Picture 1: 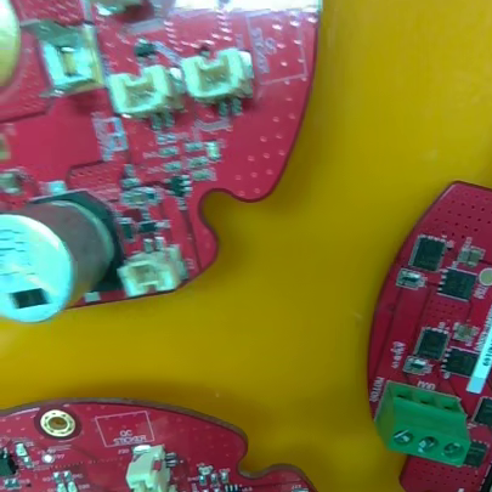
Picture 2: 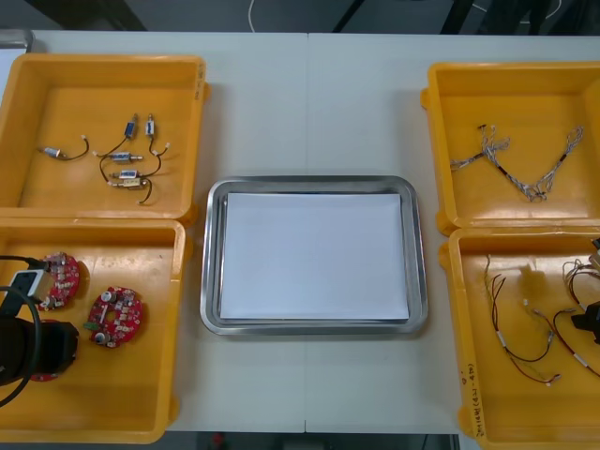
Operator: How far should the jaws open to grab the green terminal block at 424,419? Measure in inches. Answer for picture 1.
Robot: 0.7 inches
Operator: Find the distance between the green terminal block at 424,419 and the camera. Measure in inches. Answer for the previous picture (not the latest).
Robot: 3.7 inches
